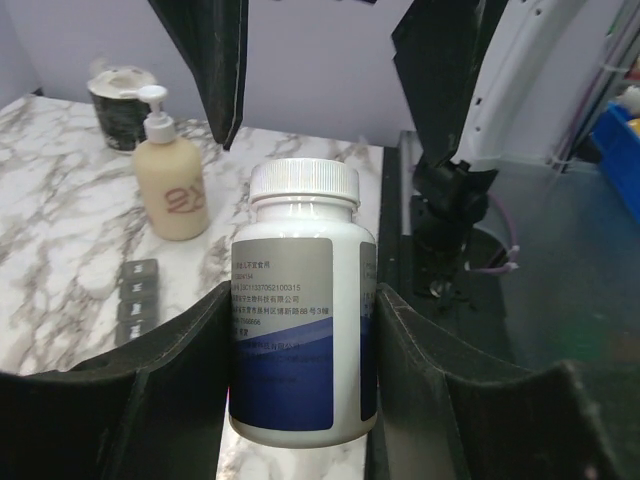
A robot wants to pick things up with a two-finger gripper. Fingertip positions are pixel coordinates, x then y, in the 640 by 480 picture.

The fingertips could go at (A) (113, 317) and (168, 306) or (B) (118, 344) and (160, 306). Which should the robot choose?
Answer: A

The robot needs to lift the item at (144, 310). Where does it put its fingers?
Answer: [[112, 307], [170, 299]]

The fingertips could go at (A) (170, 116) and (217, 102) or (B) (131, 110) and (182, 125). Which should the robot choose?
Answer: B

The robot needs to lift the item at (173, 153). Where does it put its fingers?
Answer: [[122, 124], [191, 120]]

